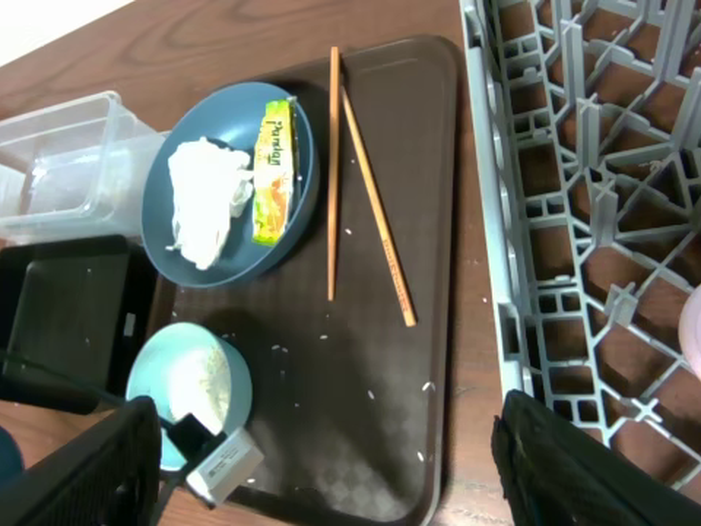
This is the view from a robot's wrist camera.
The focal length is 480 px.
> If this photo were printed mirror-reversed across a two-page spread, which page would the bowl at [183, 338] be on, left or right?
right
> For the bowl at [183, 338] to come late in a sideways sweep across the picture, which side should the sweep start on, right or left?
right
